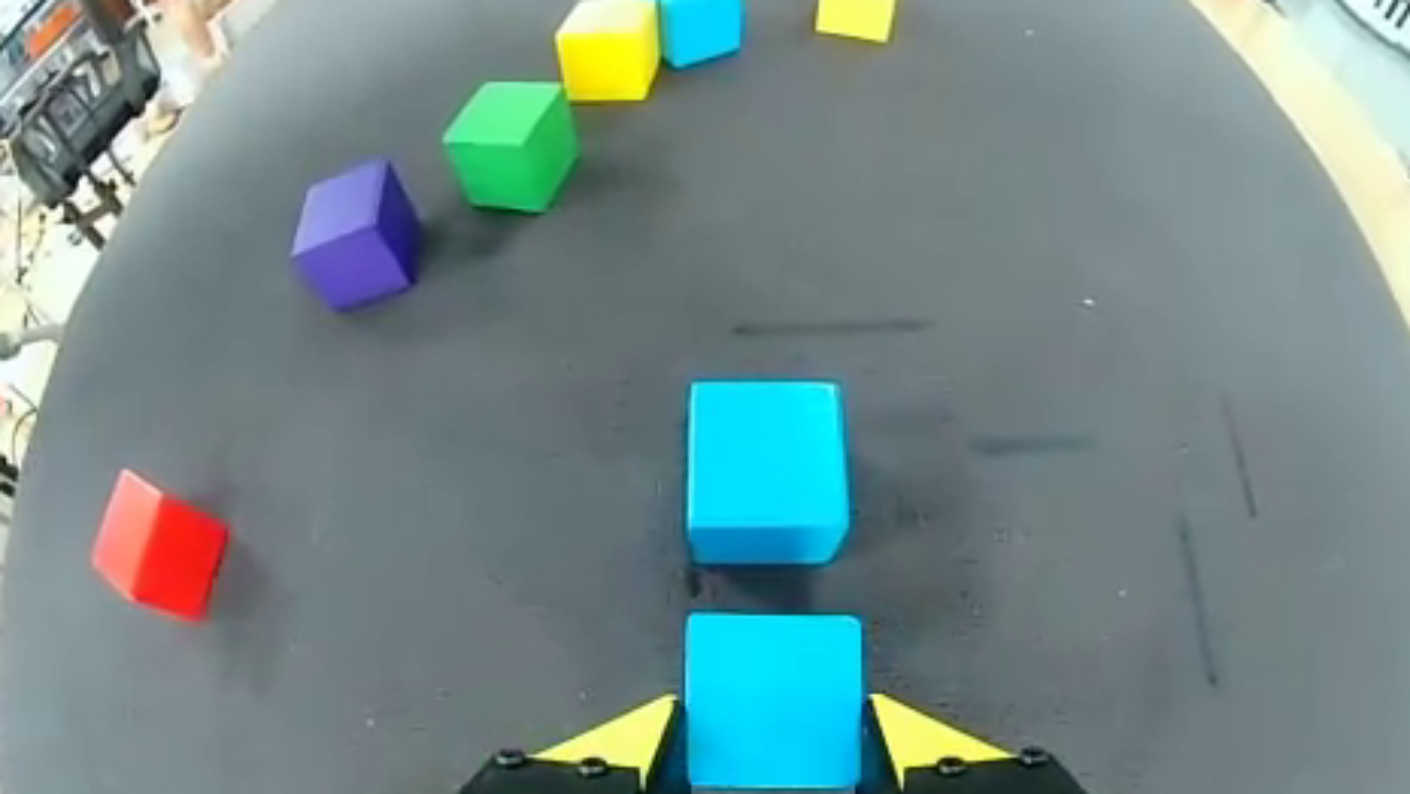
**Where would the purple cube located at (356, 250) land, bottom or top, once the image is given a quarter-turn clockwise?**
top

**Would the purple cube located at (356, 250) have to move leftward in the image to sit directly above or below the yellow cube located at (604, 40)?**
no

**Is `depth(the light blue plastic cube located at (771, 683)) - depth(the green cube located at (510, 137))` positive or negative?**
negative

